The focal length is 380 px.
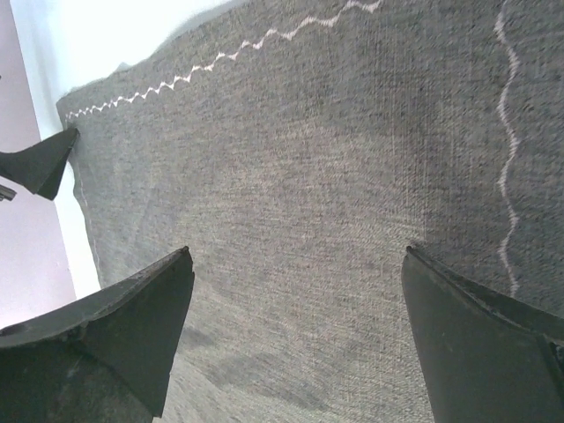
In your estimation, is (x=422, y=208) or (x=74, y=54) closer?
(x=422, y=208)

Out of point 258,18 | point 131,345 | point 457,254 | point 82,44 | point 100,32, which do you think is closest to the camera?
point 131,345

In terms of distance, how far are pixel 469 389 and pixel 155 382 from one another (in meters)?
0.085

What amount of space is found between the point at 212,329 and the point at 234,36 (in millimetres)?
204

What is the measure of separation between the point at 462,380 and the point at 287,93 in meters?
0.136

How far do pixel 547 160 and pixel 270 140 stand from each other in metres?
0.123

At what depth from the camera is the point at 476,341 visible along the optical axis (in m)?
0.085

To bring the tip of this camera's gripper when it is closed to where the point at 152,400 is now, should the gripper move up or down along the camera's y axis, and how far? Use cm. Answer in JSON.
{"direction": "down", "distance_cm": 3.7}

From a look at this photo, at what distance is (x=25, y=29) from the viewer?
0.479 meters

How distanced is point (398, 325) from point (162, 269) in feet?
0.333

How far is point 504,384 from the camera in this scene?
0.239ft

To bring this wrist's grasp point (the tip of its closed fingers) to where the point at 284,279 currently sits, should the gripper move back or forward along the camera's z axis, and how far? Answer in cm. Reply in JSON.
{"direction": "forward", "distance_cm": 6.3}

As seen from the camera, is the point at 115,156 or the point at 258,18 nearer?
the point at 258,18

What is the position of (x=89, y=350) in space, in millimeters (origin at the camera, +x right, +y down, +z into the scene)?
(-38, 27, 77)

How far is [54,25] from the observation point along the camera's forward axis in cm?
39.9

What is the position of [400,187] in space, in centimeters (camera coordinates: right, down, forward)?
(4.6, -0.9, 14.5)

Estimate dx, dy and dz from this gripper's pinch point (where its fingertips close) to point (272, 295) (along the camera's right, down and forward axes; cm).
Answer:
(-1.1, 3.2, 7.3)

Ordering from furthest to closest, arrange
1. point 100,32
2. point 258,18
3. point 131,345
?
point 100,32 → point 258,18 → point 131,345

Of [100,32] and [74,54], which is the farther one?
[74,54]

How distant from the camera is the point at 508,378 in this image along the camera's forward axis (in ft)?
0.235

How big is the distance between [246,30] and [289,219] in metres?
0.097

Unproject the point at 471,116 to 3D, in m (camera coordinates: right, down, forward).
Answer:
(0.062, -0.031, 0.120)

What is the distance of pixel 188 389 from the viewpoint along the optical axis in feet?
1.164

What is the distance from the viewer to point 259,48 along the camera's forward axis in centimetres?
18.5

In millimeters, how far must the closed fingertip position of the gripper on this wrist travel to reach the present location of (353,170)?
43

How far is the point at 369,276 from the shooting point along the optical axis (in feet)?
0.546

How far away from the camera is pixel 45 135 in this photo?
0.527 m
